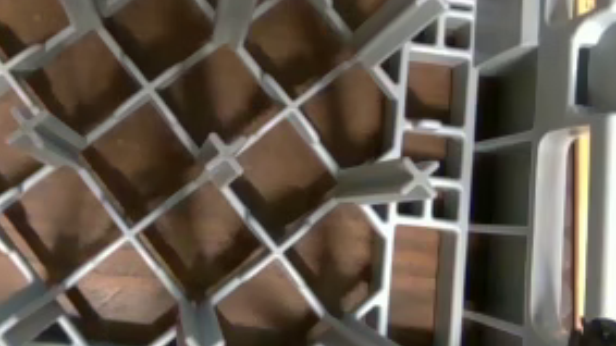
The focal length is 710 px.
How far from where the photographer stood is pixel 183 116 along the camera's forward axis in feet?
0.894

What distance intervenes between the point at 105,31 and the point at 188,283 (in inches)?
3.97

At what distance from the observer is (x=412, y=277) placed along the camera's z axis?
0.937 ft

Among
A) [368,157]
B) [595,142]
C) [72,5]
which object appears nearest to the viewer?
[595,142]

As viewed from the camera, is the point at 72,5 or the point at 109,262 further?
the point at 109,262

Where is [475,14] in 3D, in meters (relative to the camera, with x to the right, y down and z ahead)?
(0.065, -0.063, 0.284)

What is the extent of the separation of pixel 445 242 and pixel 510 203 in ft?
0.110

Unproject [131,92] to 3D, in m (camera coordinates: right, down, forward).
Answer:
(-0.069, -0.031, 0.268)

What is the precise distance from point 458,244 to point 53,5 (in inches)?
7.15

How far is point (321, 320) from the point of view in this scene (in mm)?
272

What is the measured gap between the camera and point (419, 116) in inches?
11.33

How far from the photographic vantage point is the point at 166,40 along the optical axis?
272 mm

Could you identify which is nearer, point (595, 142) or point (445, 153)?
point (595, 142)

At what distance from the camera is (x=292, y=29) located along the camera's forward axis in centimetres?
28.1

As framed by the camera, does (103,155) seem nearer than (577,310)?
No

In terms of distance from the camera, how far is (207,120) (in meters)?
0.274

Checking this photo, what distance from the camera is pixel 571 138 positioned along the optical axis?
22.8 centimetres

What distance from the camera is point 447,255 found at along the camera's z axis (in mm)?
283

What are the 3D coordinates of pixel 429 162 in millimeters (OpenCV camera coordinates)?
(47, -5, 287)

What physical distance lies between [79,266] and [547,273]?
0.529 ft

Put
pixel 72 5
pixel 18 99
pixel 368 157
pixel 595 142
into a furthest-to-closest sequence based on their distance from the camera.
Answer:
1. pixel 368 157
2. pixel 18 99
3. pixel 72 5
4. pixel 595 142

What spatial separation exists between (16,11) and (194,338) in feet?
0.466

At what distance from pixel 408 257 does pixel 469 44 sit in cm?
8.7
